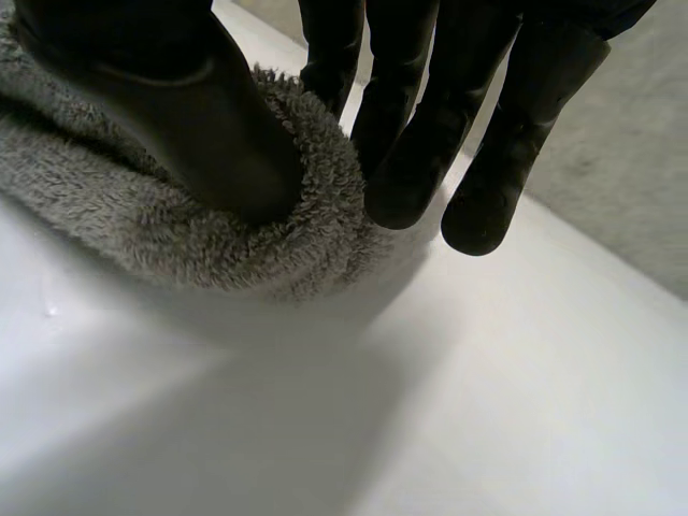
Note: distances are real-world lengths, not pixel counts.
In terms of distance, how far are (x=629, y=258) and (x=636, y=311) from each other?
20.9 centimetres

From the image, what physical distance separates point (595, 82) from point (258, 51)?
1.470 ft

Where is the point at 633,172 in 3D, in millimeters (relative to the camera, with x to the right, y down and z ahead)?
(383, -107, 548)

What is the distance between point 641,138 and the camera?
53.7 cm

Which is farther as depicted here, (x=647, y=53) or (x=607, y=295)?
(x=647, y=53)

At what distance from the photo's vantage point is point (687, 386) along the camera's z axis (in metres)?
0.298

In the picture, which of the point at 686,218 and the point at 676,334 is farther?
the point at 686,218

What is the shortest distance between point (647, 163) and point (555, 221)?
131 mm

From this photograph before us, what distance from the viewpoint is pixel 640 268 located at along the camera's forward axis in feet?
1.852

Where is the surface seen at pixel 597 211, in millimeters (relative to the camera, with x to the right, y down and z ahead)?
(355, -60, 580)

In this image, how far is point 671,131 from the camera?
0.518 m

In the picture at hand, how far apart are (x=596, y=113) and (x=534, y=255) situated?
0.301 meters

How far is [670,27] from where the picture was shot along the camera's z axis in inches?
19.70

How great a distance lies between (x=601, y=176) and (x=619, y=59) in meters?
0.147

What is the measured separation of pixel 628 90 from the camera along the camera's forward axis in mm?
534

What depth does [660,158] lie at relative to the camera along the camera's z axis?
52.9cm

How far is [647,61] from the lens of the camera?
1.700 ft

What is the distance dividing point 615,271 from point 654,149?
0.173 meters

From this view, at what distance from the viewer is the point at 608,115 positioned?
550 millimetres

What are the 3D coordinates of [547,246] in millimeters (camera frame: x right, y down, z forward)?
(215, -8, 438)
